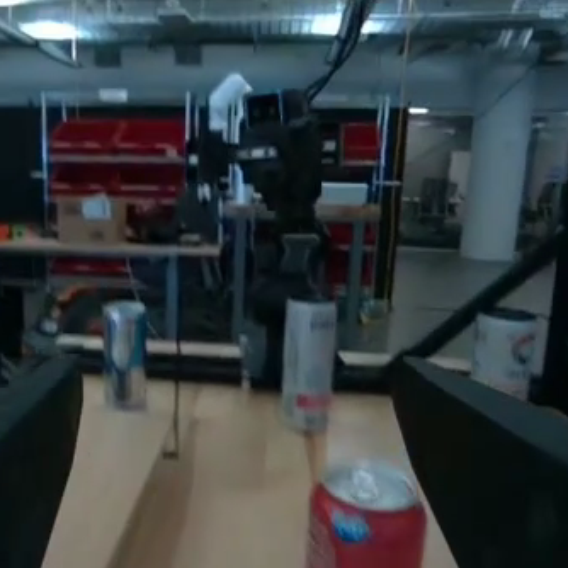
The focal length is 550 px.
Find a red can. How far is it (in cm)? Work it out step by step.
Location: (366, 517)
Endpoints: (310, 524), (424, 530)
Apparent size = √((424 − 310)² + (530 − 524)²) = 114 px
Real size ≈ 6.0 cm
Depth = focal length × real size ÷ apparent size = 550 × 6.0 ÷ 114 = 28.9 cm
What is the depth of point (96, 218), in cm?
303.9
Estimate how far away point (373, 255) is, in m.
3.97
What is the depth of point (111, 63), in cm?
514.5
